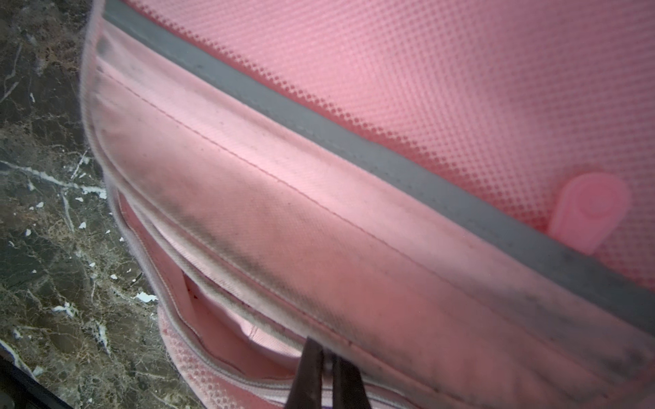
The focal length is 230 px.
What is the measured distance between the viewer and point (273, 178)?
8.4 centimetres

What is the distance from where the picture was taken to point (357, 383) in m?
0.064

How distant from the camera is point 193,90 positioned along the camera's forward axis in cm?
8.1

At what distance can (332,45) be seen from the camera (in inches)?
2.71

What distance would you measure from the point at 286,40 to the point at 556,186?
86 millimetres

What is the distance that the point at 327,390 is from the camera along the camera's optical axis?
0.062 m

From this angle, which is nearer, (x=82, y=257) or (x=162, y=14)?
(x=162, y=14)

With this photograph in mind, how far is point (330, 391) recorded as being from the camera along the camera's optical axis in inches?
2.42

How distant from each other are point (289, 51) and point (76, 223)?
10.74 inches

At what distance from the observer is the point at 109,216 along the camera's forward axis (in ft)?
0.684

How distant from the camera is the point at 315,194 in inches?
3.20

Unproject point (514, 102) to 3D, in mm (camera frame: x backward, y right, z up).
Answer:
(-62, 51, 28)

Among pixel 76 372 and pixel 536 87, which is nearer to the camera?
pixel 536 87

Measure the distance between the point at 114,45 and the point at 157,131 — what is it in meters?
0.035

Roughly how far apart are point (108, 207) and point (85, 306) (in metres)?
0.094

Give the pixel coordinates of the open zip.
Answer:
(219, 319)

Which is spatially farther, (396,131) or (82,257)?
(82,257)

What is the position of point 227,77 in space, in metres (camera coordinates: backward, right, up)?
(-0.077, -0.033, 0.042)
